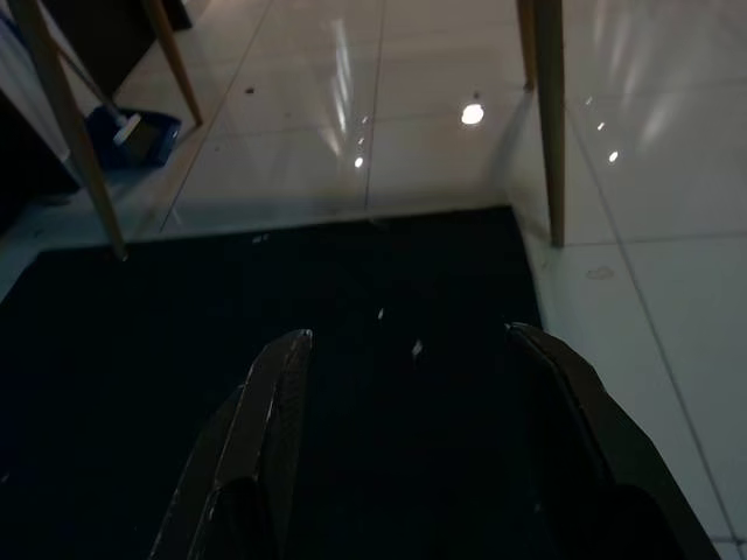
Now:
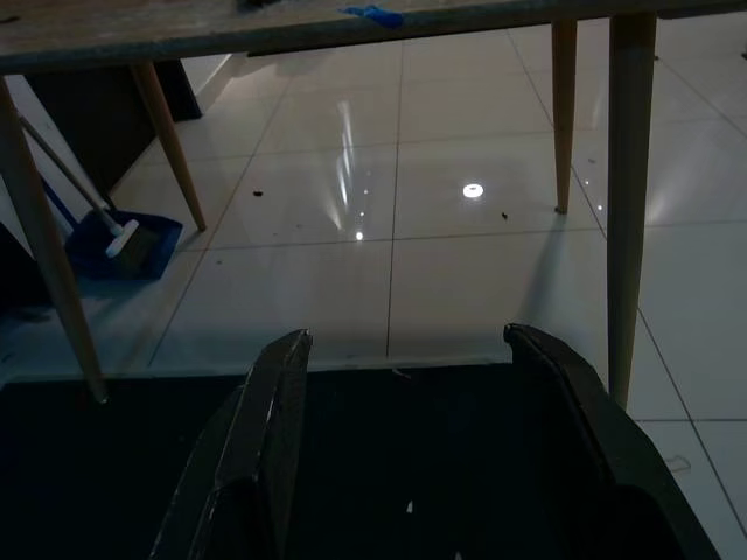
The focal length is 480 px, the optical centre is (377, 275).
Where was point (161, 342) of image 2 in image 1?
[170, 213]
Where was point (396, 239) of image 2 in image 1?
[376, 120]
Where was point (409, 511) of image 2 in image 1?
[380, 316]
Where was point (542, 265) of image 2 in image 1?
[506, 133]
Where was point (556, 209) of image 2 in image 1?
[524, 87]
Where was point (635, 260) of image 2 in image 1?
[557, 81]
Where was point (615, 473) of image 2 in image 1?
on the gripper
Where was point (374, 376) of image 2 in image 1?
[354, 225]
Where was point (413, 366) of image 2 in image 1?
[388, 217]
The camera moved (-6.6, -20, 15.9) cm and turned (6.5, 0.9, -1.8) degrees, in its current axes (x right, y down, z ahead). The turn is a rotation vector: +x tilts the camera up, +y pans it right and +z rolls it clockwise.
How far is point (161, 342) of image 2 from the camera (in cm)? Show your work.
In image 1: (170, 213)
Lens distortion: small
Corrected for the turn = (170, 213) rotated by (-6.5, -0.9, 1.8) degrees = (164, 261)
Shift in y = 261 − 342 = -81 px
Pixels from centre = 261 − 275 = -14 px
Depth = (focal length × move down − pixels from centre × move ahead) / shift = (480 × (-20) − (-14) × 15.9) / (-81) = (-9600 − (-222.6)) / (-81) = -9377.4 / (-81) = 115.8 cm
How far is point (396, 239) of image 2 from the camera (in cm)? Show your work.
In image 1: (376, 120)
Lens distortion: small
Corrected for the turn = (376, 120) rotated by (-6.5, -0.9, 1.8) degrees = (372, 178)
Shift in y = 178 − 239 = -61 px
Pixels from centre = 178 − 275 = -97 px
Depth = (focal length × move down − pixels from centre × move ahead) / shift = (480 × (-20) − (-97) × 15.9) / (-61) = (-9600 − (-1542.3)) / (-61) = -8057.7 / (-61) = 132.1 cm
